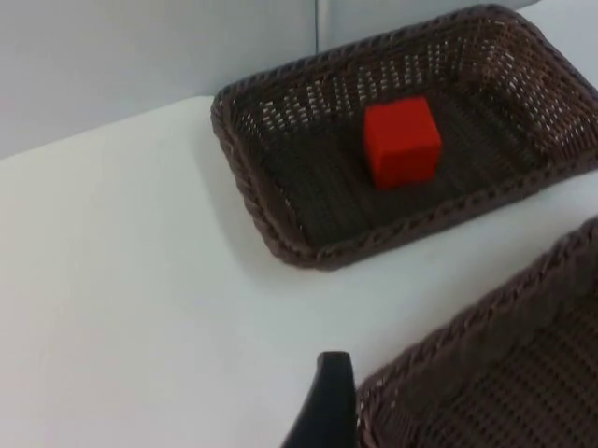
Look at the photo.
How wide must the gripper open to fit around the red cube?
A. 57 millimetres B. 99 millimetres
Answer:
A.
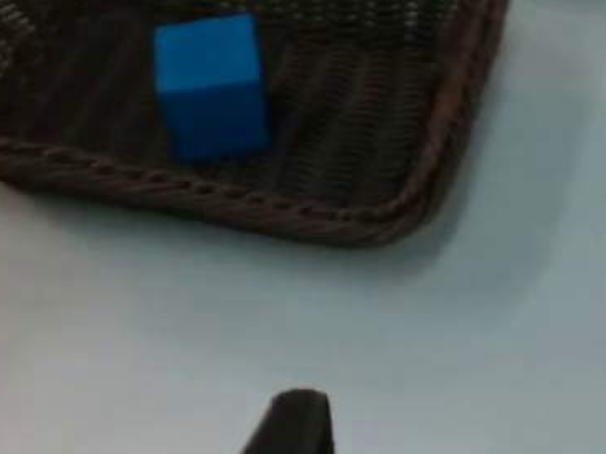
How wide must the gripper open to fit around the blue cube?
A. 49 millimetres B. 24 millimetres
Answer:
A.
